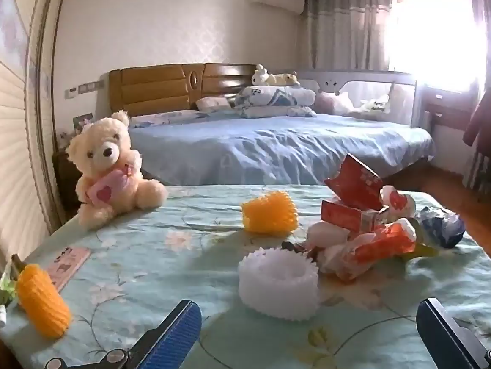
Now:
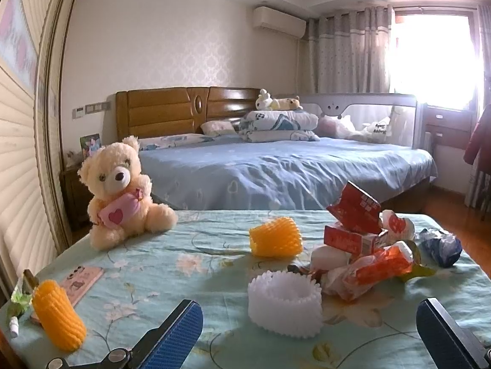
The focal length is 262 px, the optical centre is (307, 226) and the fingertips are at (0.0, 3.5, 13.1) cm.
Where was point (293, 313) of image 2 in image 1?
[287, 294]
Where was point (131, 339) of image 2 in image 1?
[116, 324]
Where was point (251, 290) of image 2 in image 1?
[242, 269]
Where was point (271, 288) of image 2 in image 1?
[264, 267]
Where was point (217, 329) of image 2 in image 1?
[206, 311]
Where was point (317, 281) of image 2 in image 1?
[313, 259]
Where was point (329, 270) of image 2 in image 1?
[326, 248]
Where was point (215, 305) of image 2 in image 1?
[204, 285]
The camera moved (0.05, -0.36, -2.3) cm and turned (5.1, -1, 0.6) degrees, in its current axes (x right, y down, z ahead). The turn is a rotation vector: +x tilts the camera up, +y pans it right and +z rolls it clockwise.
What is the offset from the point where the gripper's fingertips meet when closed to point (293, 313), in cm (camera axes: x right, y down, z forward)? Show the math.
In image 1: (287, 294)
Lens distortion: small
Corrected for the turn = (287, 294) rotated by (-5.1, 1, -0.6) degrees = (292, 320)
Shift in y = 320 - 313 = 7 px, too small to triangulate
Estimated depth ≈ 24.6 cm
Right of the camera ≈ -1.3 cm
Down from the camera ≈ 8.5 cm
Offset = (right, down, depth) - fingertips = (-1.3, 8.5, 24.6) - (0.0, 3.5, 13.1) = (-1.3, 5.0, 11.5) cm
Between the fingers? no
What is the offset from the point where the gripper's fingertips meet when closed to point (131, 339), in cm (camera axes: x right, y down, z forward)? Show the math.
In image 1: (116, 324)
Lens distortion: too large to triangulate
Estimated depth ≈ 22.8 cm
Right of the camera ≈ -20.0 cm
Down from the camera ≈ 12.9 cm
Offset = (right, down, depth) - fingertips = (-20.0, 12.9, 22.8) - (0.0, 3.5, 13.1) = (-20.0, 9.4, 9.7) cm
Between the fingers? no
